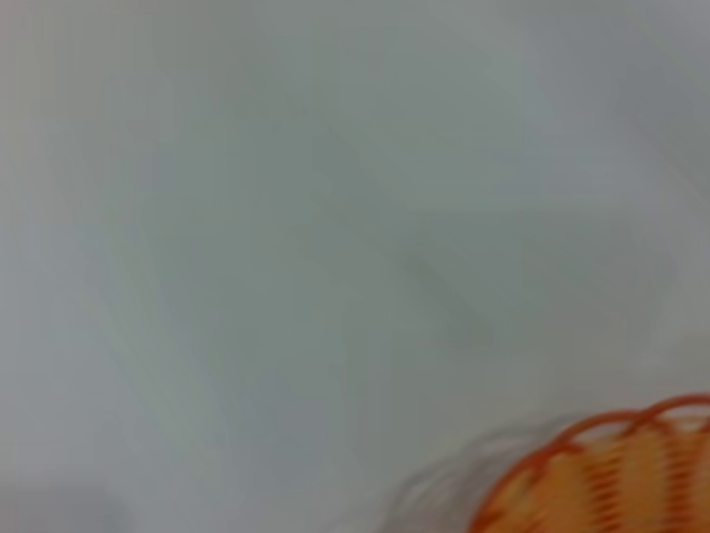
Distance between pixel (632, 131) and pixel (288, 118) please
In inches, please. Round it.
About 6 in apart.

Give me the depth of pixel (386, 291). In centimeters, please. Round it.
36 cm, roughly.

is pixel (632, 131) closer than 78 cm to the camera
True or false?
True

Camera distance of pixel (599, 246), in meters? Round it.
Roughly 0.40 m.

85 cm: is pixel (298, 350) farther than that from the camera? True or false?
False

